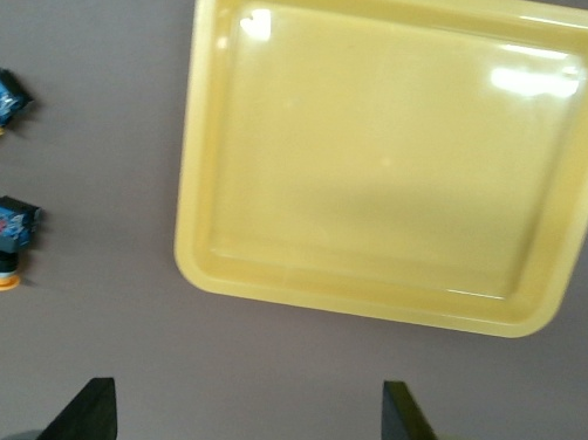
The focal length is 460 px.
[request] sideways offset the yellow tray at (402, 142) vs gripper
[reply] 11.2 centimeters right
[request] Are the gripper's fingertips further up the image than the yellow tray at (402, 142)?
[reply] no
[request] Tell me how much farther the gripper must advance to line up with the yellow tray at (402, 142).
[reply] 22.9 centimeters
